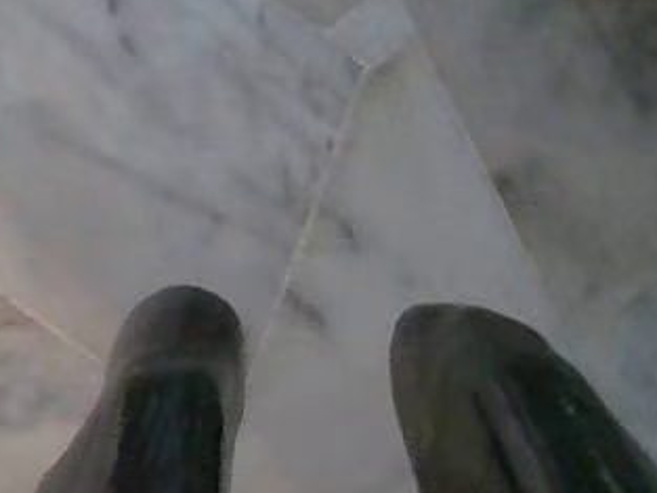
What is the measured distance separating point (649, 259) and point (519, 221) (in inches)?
4.35

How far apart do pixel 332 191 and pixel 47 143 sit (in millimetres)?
224

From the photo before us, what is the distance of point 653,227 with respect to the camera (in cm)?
72.1

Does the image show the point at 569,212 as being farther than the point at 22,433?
Yes

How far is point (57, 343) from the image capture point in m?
0.612

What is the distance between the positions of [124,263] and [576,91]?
386 mm

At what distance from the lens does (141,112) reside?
0.647 meters

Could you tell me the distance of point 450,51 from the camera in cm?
70.2

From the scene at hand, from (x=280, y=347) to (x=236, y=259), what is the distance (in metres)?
0.075

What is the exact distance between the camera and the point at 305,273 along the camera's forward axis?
25.85 inches

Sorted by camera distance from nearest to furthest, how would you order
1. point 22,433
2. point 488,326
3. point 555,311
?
point 488,326
point 22,433
point 555,311

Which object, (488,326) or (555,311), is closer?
(488,326)

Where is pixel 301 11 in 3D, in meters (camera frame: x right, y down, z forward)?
(-0.024, -0.185, 0.682)

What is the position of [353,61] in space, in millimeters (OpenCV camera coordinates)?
(17, -145, 685)

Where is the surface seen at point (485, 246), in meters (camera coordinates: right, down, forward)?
(0.120, 0.001, 0.689)

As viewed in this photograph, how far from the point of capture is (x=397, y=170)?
2.235 feet

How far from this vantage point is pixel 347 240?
0.667m

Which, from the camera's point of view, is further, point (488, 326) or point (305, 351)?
point (305, 351)

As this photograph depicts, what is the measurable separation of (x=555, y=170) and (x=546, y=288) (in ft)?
0.309

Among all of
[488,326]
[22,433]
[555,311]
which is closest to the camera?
[488,326]

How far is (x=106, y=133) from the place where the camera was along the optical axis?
25.17 inches

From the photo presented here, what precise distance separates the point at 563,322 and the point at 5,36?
490 millimetres

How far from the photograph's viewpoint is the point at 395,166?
2.235 feet
